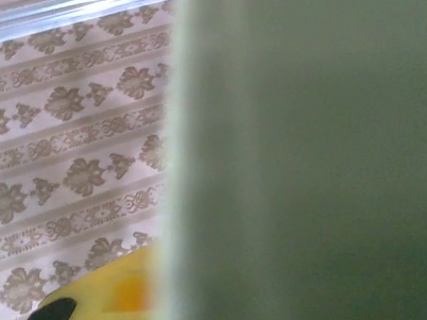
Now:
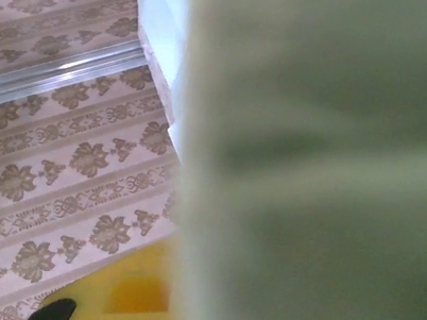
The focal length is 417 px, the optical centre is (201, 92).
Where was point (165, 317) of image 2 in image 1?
on the gripper
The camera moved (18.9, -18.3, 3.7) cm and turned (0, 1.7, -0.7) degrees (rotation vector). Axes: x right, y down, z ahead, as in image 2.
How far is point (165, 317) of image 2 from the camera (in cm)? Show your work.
In image 1: it moves with the camera, so can't triangulate
Estimated depth ≈ 6.0 cm
